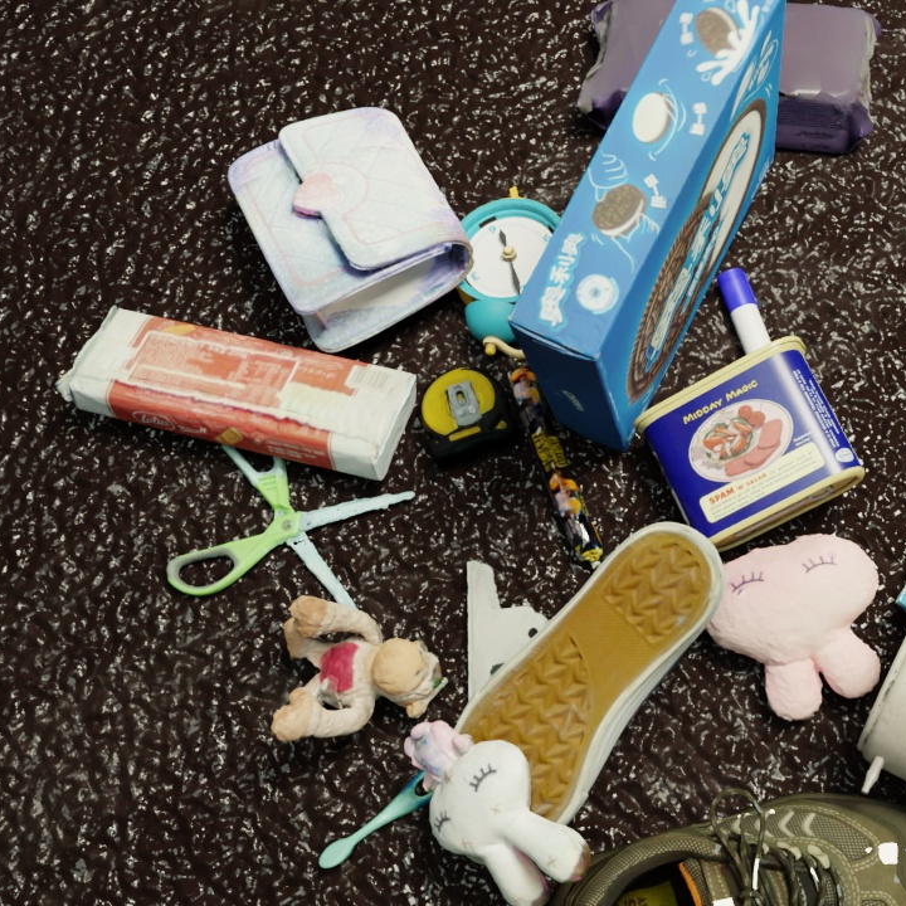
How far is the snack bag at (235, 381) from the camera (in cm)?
77.1
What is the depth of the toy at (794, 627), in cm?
69.4
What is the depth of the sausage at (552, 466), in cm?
75.4
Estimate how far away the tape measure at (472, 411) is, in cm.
76.2
